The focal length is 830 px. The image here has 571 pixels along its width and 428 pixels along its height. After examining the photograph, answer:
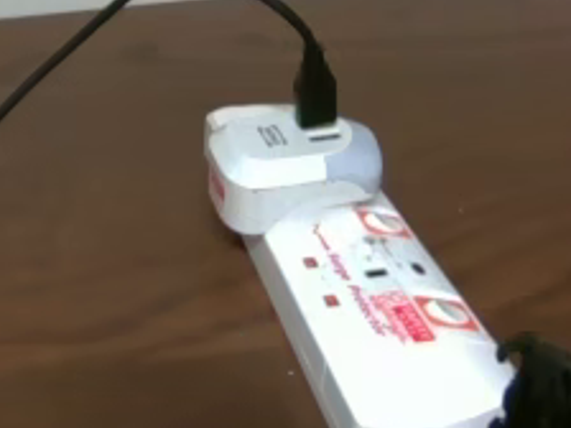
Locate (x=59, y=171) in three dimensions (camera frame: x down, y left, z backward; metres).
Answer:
(-0.021, 0.117, -0.422)

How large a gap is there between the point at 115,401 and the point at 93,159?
0.542 ft

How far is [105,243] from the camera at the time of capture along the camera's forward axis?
379 mm

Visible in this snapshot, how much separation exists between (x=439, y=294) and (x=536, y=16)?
0.333 meters

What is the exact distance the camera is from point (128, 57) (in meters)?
0.531

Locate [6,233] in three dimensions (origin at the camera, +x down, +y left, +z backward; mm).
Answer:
(10, 132, -379)

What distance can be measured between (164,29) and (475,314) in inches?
11.94

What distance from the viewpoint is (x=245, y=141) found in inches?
13.81

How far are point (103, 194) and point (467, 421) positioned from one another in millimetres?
202

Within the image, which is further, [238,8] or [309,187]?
[238,8]

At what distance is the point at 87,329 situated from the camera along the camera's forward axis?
33.5 cm

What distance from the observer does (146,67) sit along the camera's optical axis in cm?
51.9

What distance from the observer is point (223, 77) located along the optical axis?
514 millimetres

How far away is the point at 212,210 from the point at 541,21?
0.304m

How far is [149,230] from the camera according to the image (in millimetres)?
388

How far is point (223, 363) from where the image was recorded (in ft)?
1.079

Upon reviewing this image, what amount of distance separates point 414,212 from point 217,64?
175mm

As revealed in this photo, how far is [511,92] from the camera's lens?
0.516m

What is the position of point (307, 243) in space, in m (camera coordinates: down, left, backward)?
(0.011, -0.007, -0.349)
